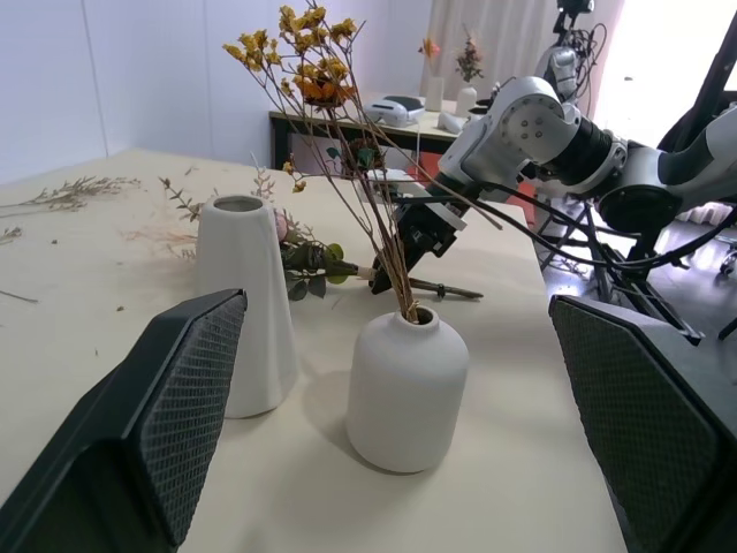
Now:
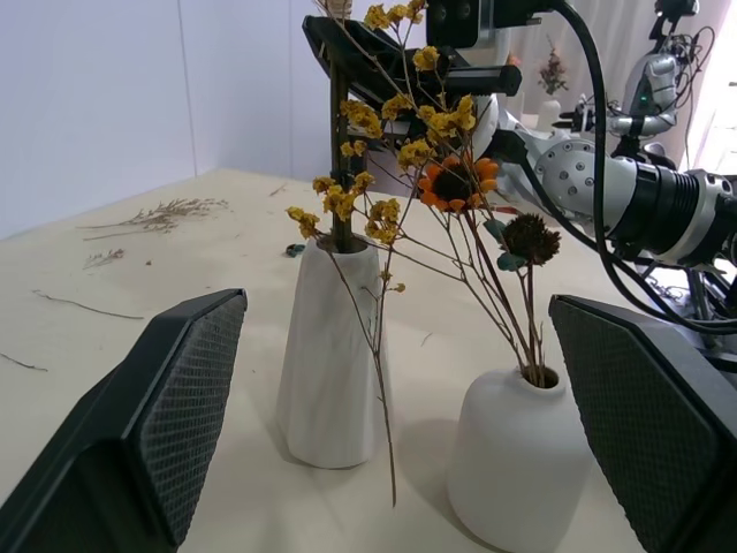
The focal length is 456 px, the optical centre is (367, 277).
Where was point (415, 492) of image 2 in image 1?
[319, 434]
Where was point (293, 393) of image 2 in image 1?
hidden
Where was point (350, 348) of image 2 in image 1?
[251, 302]
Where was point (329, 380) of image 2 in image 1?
hidden
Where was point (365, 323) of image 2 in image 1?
[263, 278]
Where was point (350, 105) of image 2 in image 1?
moved
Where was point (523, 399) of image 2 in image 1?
[404, 337]
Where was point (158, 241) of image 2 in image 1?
[64, 220]
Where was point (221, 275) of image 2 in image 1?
[133, 252]
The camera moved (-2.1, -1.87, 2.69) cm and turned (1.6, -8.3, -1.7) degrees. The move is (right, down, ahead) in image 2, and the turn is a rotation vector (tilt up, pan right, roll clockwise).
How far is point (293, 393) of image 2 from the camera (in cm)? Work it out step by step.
Same point in image 1: hidden, so can't triangulate
Depth ≈ 27.8 cm
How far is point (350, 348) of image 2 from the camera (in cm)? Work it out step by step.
Same point in image 1: (251, 302)
Lens distortion: small
With the camera's turn undone = (251, 302) rotated by (-1.6, 8.3, 1.7) degrees = (318, 312)
Disparity in y = 312 − 348 = -36 px
Pixels from centre = 312 − 277 = 35 px
Depth = (focal length × move down − pixels from centre × move ahead) / disparity = (456 × (-1.87) − 35 × 2.69) / (-36) = (-852.72 − 94.15) / (-36) = -946.87 / (-36) = 26.3 cm
